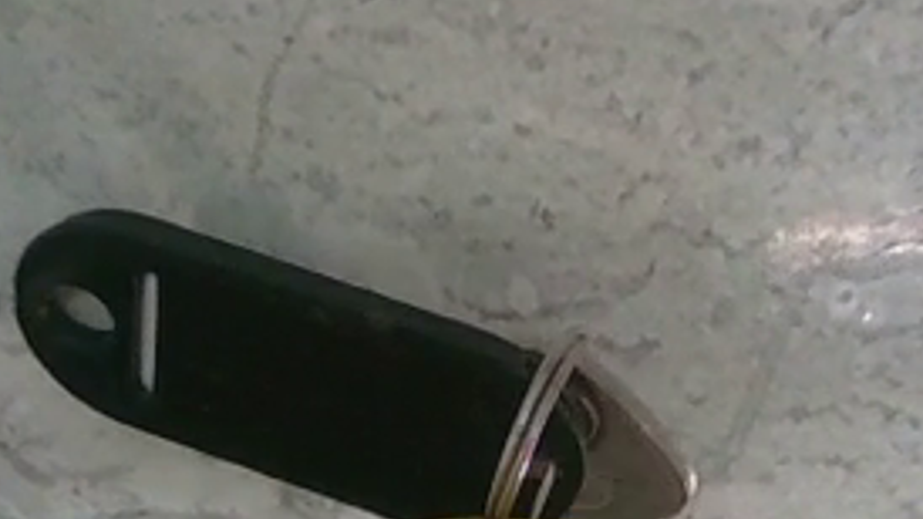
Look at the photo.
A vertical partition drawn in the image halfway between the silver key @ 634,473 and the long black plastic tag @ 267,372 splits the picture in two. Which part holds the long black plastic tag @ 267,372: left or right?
left
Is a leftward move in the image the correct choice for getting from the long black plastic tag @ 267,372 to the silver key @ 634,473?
no
